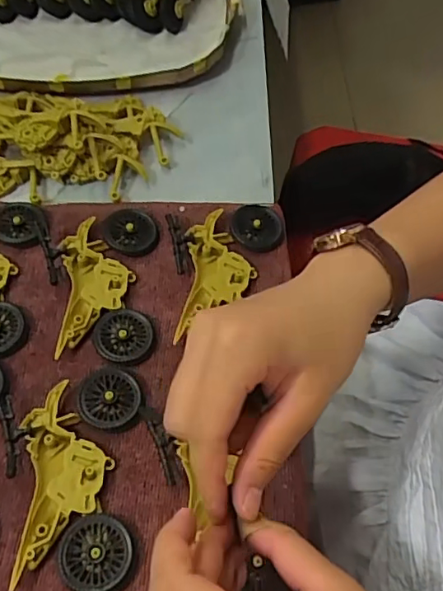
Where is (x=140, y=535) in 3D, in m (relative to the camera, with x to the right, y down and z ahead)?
(-0.043, 0.126, 0.286)

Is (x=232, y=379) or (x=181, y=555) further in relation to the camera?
(x=232, y=379)

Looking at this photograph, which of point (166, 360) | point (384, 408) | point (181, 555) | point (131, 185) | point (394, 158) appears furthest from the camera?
point (394, 158)

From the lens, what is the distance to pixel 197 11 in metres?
0.543

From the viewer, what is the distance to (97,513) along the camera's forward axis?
28.8cm

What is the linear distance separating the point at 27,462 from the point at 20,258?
145mm

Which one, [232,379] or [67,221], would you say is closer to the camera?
[232,379]

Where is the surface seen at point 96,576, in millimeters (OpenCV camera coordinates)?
(-63, 141, 273)

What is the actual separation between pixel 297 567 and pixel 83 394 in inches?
6.24

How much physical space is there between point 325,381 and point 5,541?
18.8 centimetres

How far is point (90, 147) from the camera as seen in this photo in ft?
1.365

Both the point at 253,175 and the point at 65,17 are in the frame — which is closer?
the point at 253,175

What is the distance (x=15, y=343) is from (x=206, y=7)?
0.395m

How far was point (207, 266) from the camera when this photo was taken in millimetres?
374

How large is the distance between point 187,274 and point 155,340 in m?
0.055

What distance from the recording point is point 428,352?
410 millimetres

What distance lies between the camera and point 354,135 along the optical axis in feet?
2.945

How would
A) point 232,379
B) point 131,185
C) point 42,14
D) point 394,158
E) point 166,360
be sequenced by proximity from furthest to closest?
point 394,158, point 42,14, point 131,185, point 166,360, point 232,379

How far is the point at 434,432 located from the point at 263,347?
12.6cm

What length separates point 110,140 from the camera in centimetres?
41.8

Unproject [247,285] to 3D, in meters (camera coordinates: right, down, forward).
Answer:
(0.017, -0.006, 0.367)

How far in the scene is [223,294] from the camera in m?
0.361

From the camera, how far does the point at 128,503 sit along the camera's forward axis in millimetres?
295
